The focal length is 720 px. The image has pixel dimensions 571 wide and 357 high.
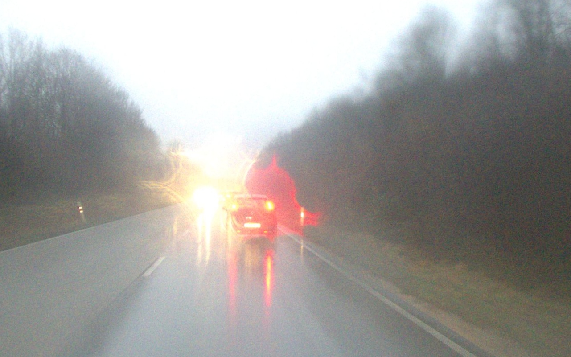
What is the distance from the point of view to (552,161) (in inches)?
772

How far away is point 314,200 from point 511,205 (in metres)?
15.4

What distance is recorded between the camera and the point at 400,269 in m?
14.1

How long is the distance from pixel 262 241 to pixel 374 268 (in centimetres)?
777

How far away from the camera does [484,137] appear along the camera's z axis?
21719 mm

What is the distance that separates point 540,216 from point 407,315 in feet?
26.5

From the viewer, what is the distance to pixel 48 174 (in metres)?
39.4

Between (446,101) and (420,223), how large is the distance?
4677mm

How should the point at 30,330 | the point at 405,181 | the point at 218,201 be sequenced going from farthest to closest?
the point at 218,201
the point at 405,181
the point at 30,330

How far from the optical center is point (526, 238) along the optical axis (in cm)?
1780

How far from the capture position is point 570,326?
8.72 m

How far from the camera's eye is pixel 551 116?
19.9 metres

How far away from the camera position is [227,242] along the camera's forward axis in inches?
883

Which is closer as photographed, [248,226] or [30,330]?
[30,330]

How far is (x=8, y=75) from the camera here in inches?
1673

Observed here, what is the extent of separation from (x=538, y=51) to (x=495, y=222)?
224 inches

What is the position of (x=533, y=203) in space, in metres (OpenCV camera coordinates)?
(6.23, 0.62, 18.43)

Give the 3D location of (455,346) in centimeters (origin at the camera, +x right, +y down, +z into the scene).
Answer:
(175, 164, 747)

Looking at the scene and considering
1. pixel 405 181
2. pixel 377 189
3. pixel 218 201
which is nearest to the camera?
pixel 405 181

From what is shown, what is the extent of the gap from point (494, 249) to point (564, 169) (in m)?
3.56

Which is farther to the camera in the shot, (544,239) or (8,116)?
(8,116)

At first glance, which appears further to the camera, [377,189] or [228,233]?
[377,189]

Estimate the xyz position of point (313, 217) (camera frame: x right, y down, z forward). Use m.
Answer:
(1.22, 1.62, 31.40)
